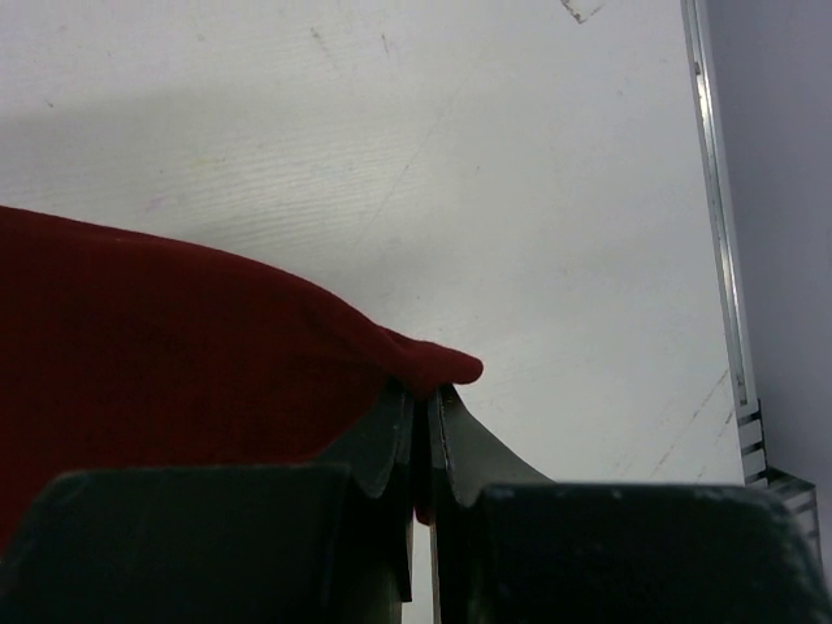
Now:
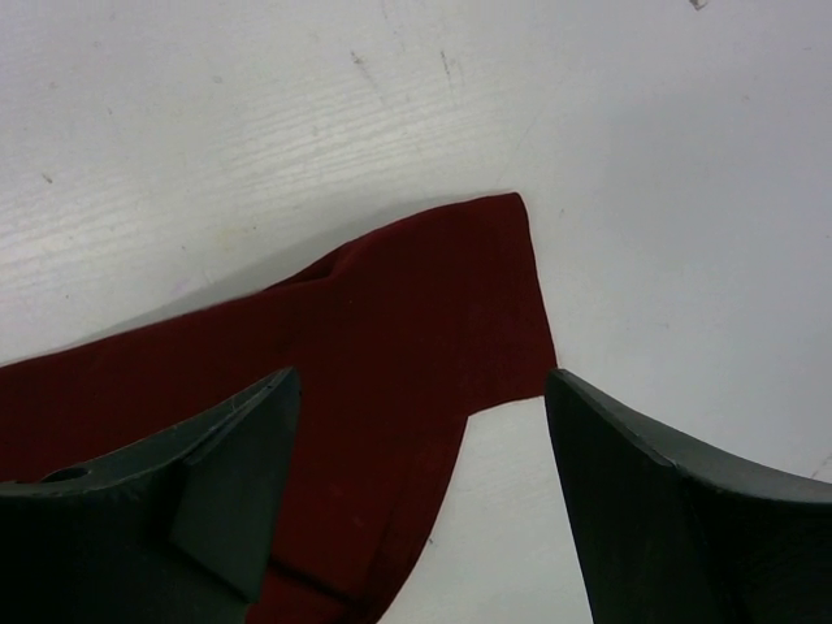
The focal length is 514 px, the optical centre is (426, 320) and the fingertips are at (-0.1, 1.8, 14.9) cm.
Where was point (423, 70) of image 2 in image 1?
[367, 48]
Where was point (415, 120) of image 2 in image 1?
[359, 86]
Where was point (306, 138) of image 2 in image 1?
[271, 93]
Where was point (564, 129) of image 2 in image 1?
[478, 103]
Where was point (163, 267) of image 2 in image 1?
[142, 185]
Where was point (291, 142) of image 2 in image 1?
[259, 95]
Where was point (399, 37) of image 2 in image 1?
[349, 19]
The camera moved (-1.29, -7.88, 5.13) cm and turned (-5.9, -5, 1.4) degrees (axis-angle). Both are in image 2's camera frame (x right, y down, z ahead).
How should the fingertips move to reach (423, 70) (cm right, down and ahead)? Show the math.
Match in image 1: (367, 48)
Lens distortion: small
Corrected for the turn = (367, 48) rotated by (5.9, 5, -1.4) degrees = (402, -21)
Shift in y = -21 - 70 = -91 px
Pixels from centre = -21 - 320 = -341 px
Depth = (focal length · move down - pixels from centre · move ahead) / shift = (514 · (-7.88) - (-341) · 5.13) / (-91) = (-4050.32 - (-1749.33)) / (-91) = -2300.99 / (-91) = 25.3 cm
Right of the camera = (x - centre x) · depth / focal length = (423 - 426) · 25.3 / 514 = -0.1 cm
Down from the camera = (y - centre y) · depth / focal length = (70 - 320) · 25.3 / 514 = -12.3 cm
Offset = (right, down, depth) - fingertips = (-0.1, -12.3, 25.3) - (-0.1, 1.8, 14.9) = (0.0, -14.1, 10.4) cm
Is that point where the fingertips would close? no
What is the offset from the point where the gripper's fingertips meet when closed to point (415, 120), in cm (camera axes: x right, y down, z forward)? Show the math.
Match in image 1: (359, 86)
Lens distortion: small
Corrected for the turn = (359, 86) rotated by (5.9, 5, -1.4) degrees = (395, 22)
Shift in y = 22 - 120 = -98 px
Pixels from centre = 22 - 320 = -298 px
Depth = (focal length · move down - pixels from centre · move ahead) / shift = (514 · (-7.88) - (-298) · 5.13) / (-98) = (-4050.32 - (-1528.74)) / (-98) = -2521.58 / (-98) = 25.7 cm
Right of the camera = (x - centre x) · depth / focal length = (415 - 426) · 25.7 / 514 = -0.5 cm
Down from the camera = (y - centre y) · depth / focal length = (120 - 320) · 25.7 / 514 = -10.0 cm
Offset = (right, down, depth) - fingertips = (-0.5, -10.0, 25.7) - (-0.1, 1.8, 14.9) = (-0.4, -11.8, 10.8) cm
Is that point where the fingertips would close? no
